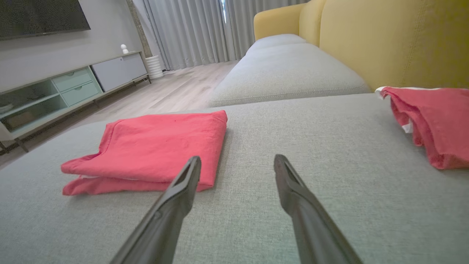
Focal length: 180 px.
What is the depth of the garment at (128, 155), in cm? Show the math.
Real size ≈ 21.2 cm
Edges: (74, 159), (221, 150)
Size in the image = sqrt((221 - 74)^2 + (159 - 150)^2) = 147 px
Depth = focal length * real size / size in the image = 180 * 21.2 / 147 = 26.0 cm
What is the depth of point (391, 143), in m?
0.23
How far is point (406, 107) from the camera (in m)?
0.22
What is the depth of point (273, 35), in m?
2.41
